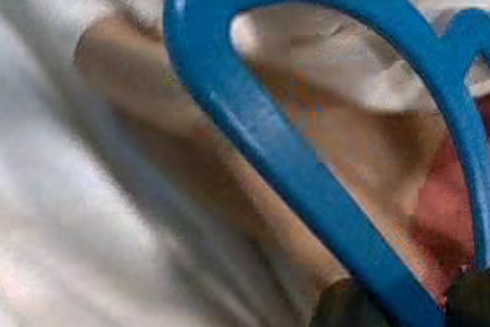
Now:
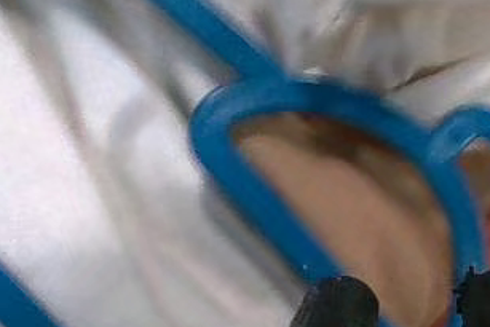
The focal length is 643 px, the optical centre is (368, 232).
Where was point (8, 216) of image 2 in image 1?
out of view
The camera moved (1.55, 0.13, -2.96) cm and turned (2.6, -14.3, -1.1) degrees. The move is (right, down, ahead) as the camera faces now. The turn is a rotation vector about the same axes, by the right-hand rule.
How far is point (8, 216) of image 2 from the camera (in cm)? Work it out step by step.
Same point in image 1: out of view, so can't triangulate
Depth ≈ 11.5 cm
